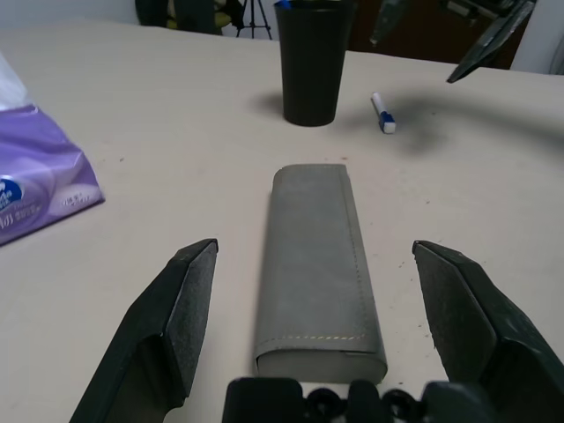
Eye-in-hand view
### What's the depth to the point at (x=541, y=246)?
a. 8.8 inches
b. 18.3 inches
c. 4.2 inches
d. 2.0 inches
a.

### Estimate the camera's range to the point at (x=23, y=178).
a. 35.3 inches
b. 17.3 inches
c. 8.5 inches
c.

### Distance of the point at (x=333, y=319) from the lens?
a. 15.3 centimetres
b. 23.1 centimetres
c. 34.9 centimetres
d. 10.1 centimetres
a.

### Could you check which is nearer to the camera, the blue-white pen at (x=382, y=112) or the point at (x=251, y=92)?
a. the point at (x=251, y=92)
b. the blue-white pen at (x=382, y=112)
b.

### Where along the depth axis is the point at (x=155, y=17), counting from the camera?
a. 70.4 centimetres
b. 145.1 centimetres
b.

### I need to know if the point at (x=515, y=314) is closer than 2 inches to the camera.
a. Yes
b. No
b.

